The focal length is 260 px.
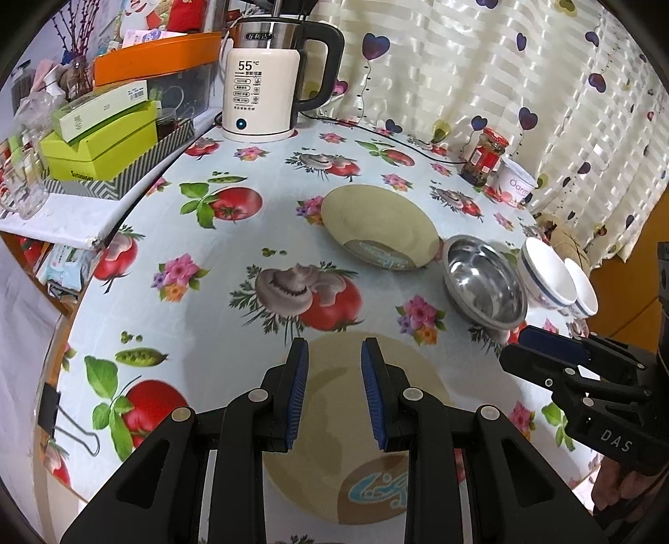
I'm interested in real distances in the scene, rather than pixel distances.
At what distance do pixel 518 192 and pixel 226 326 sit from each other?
24.96 inches

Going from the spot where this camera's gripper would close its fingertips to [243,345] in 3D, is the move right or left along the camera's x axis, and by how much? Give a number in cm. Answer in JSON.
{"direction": "left", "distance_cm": 7.3}

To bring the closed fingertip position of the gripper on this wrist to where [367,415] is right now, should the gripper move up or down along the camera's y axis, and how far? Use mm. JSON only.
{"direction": "down", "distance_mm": 70}

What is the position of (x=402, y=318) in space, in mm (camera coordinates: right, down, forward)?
(69, 37, 245)

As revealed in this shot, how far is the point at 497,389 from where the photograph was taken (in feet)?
0.708

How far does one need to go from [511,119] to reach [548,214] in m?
0.357

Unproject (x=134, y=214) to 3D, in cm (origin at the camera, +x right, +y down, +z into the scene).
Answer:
(-24.9, -8.4, 24.5)

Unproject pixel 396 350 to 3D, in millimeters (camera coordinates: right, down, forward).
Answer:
(53, 57, 203)

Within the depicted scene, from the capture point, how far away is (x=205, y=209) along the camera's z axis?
27.7cm

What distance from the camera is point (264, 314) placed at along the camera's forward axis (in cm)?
21.9

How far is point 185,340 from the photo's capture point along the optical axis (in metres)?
0.187

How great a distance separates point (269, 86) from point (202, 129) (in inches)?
7.99

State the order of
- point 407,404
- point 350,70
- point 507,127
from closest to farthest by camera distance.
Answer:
point 407,404 → point 350,70 → point 507,127

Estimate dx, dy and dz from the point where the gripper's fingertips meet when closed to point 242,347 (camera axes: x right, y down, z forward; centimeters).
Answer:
(-7.3, 2.0, 6.6)

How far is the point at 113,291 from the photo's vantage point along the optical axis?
191mm

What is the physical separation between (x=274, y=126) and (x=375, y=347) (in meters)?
0.426

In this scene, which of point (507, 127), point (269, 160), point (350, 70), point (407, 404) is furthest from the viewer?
point (507, 127)

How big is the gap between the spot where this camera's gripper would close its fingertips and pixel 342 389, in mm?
75

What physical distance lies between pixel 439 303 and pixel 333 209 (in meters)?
0.162

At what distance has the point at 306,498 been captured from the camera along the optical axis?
130mm

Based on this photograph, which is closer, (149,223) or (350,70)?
(149,223)

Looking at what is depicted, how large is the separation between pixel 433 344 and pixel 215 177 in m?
0.348

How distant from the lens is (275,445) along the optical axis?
6.4 cm

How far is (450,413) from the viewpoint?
72 millimetres

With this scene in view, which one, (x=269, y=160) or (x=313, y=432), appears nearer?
(x=313, y=432)

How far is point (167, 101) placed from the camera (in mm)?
350

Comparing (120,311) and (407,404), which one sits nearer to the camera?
(407,404)
